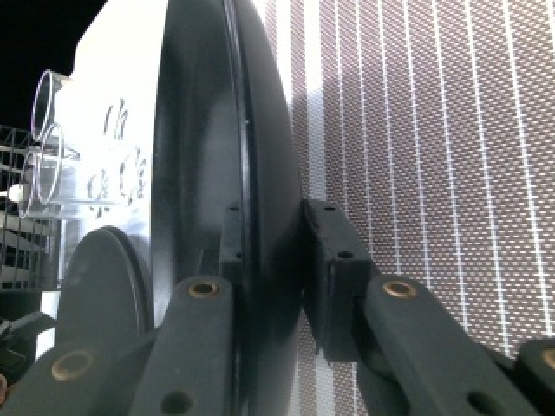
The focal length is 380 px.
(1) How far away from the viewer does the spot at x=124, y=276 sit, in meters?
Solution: 0.322
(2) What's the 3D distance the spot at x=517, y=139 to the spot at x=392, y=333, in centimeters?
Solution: 11.6
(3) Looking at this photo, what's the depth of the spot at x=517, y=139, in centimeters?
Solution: 14.4
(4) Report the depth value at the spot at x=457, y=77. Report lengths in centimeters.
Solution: 16.1
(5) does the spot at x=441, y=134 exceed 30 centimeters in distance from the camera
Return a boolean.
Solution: False
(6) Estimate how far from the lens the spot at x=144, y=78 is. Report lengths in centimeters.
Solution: 38.1
